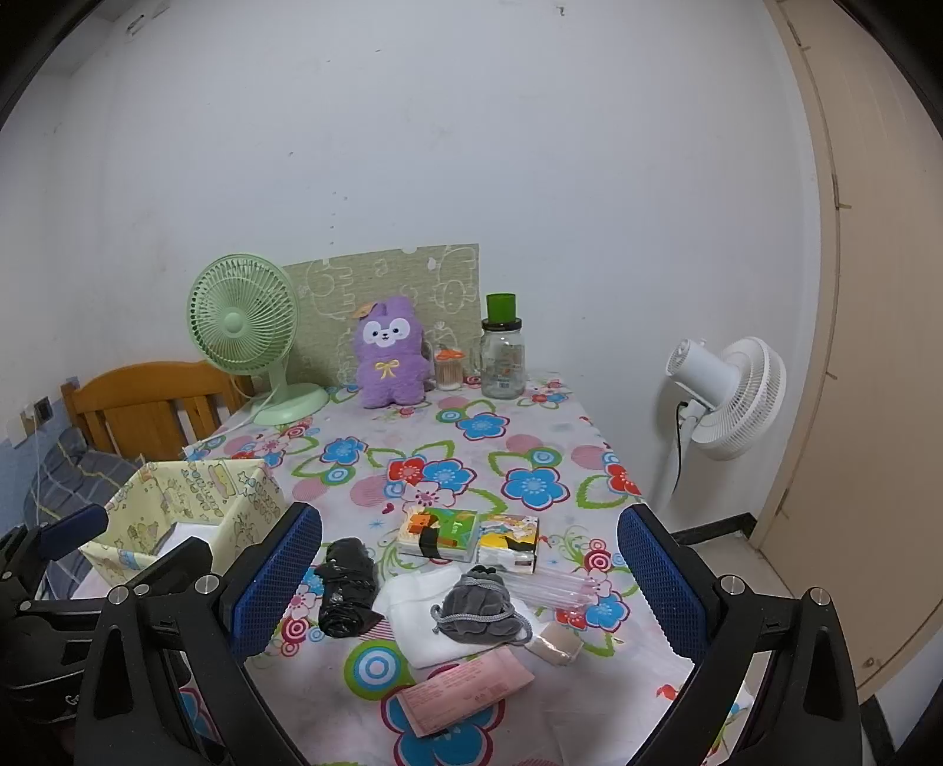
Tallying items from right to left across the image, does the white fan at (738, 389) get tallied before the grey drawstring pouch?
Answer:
yes
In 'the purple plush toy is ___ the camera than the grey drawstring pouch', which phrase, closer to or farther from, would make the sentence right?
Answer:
farther from
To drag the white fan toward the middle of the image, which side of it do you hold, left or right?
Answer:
left
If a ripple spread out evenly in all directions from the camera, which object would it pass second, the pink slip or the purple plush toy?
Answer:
the purple plush toy
